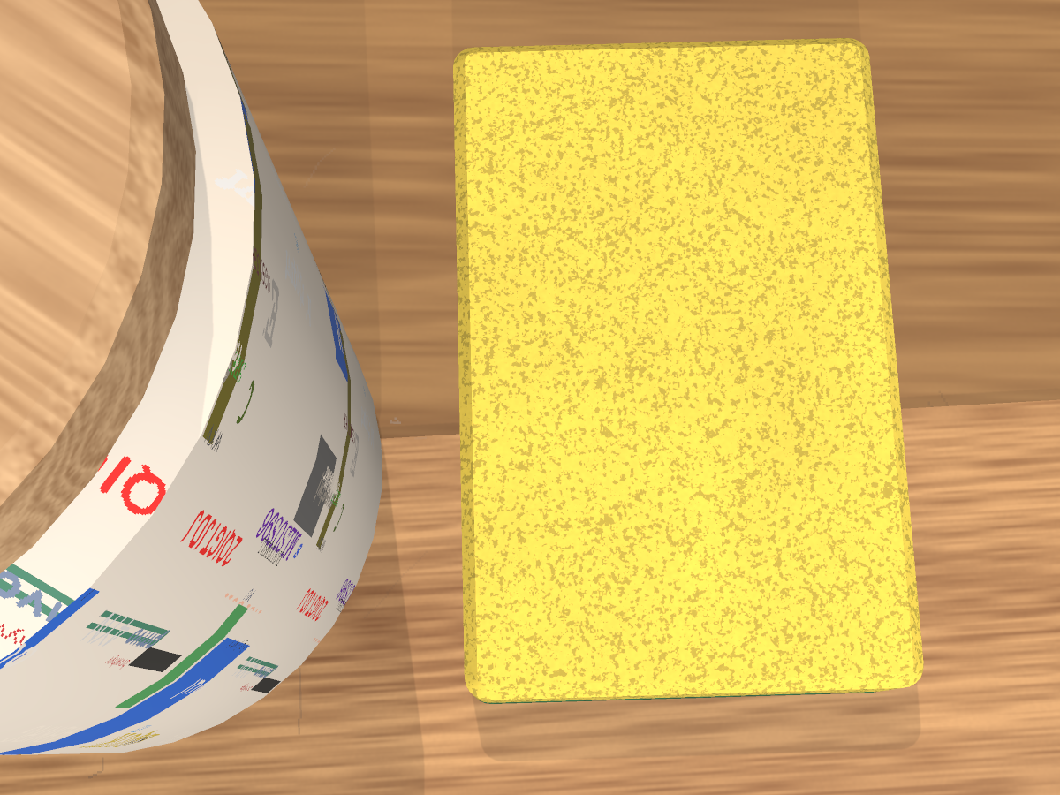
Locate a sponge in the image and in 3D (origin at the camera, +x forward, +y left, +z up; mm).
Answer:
(677,375), at (229, -23, 3)

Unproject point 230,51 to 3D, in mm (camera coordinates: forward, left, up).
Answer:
(269, 55, 63)

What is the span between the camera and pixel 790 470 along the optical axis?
0.740ft

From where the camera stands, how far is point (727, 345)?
0.755 ft

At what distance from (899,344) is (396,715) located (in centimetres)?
10.7

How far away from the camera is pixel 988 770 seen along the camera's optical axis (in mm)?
239

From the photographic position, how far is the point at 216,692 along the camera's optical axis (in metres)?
0.202

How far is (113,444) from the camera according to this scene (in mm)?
117

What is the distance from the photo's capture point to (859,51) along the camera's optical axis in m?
0.242

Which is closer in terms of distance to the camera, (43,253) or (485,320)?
(43,253)

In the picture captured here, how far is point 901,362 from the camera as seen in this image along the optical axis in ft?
0.840

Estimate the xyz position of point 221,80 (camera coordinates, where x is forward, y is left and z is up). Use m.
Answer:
(0.131, 0.027, 0.028)

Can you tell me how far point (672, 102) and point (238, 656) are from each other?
0.370 ft

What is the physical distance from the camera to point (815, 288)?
0.762 ft

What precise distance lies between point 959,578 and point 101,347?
0.177 meters

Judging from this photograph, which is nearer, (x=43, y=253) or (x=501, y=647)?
(x=43, y=253)

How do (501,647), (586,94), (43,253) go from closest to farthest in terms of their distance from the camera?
(43,253), (501,647), (586,94)

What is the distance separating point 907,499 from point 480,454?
0.066 meters
